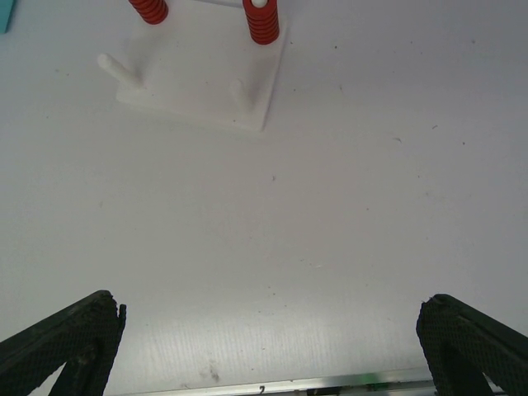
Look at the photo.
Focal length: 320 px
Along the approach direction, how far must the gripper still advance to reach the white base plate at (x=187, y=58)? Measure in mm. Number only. 304
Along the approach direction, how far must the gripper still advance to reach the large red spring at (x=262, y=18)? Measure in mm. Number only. 262
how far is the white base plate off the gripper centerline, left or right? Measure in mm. 84 left
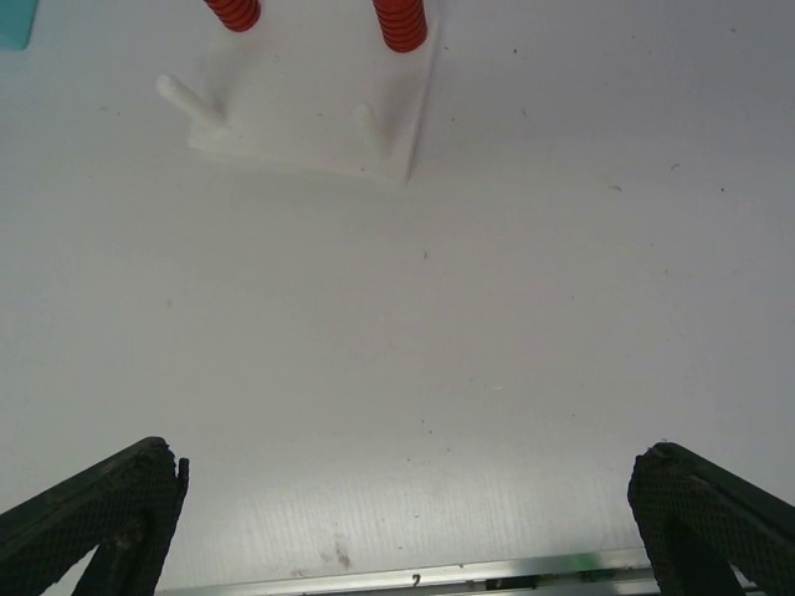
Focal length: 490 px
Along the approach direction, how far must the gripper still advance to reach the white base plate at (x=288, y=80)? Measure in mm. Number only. 308
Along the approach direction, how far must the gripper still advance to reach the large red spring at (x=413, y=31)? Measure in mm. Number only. 287
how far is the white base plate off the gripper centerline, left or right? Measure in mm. 80 left
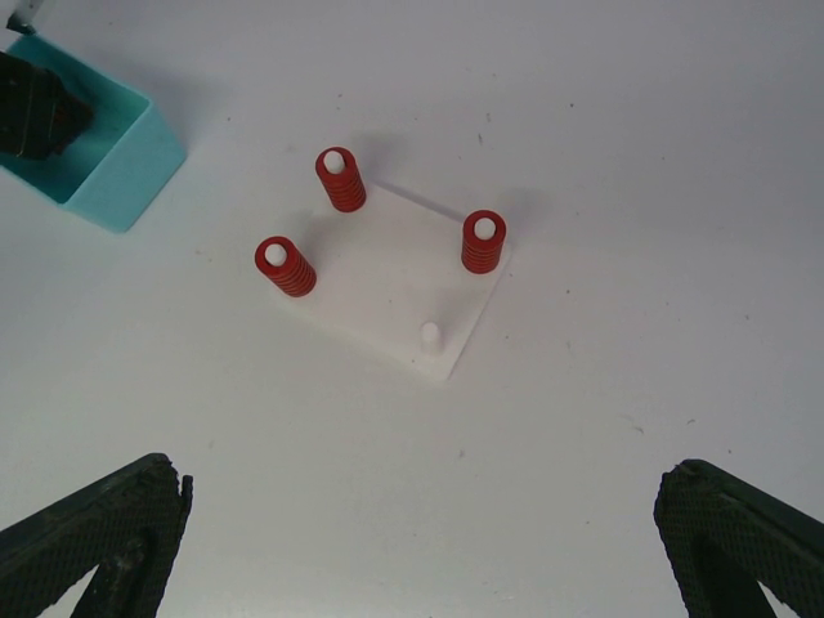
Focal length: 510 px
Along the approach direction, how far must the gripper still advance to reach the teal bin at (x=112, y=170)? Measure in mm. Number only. 320
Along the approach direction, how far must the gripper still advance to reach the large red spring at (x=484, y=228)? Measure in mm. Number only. 266
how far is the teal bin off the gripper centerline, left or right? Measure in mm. 232 left
